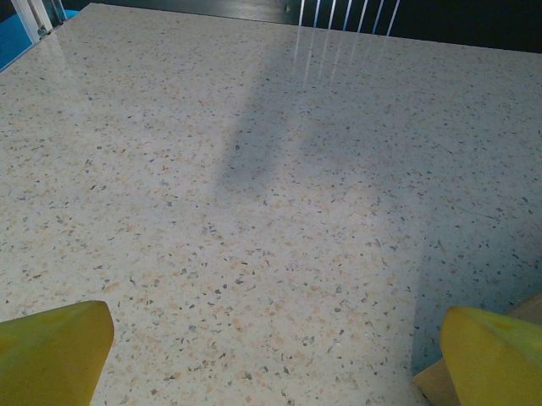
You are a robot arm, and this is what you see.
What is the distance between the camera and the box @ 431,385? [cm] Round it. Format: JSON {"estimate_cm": 14}
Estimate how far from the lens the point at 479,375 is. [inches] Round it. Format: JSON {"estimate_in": 3}
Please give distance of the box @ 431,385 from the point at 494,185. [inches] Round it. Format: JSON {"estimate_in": 7}
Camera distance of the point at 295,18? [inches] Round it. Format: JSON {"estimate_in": 16}
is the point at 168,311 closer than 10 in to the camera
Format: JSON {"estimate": true}
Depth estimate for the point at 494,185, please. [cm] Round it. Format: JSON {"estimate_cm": 24}
